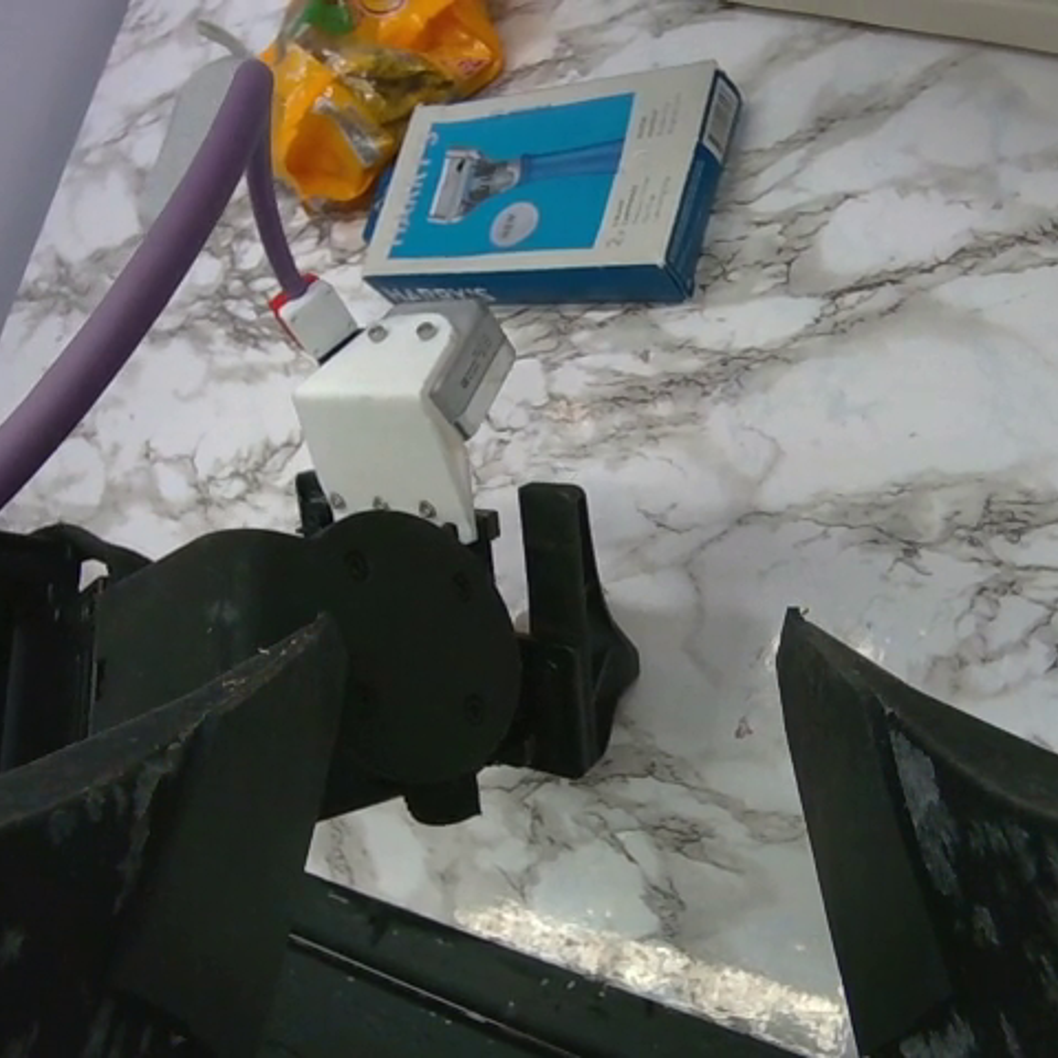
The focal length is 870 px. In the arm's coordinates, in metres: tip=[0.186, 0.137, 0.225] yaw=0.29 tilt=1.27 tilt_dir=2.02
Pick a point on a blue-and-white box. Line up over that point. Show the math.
Blue-and-white box: at (569, 192)
Where the gripper would land: (838, 762)
Gap right in the image ≈ -0.093 m
Gap up in the image ≈ 0.281 m
Image right, in the arm's axes = (cos(yaw), sin(yaw)) = (cos(0.29), sin(0.29)) = (0.958, 0.286)
Image up, in the arm's axes = (-sin(yaw), cos(yaw)) = (-0.286, 0.958)
Move = gap right * image right + gap up * image up = -0.093 * (0.958, 0.286) + 0.281 * (-0.286, 0.958) = (-0.169, 0.243) m
Goal = tip + move = (0.186, 0.137) + (-0.169, 0.243) = (0.017, 0.380) m
Distance to move = sqrt((-0.169)^2 + 0.243^2) = 0.296 m
Lined up to begin with (within 0.02 m)? 0.296 >= 0.02, so no
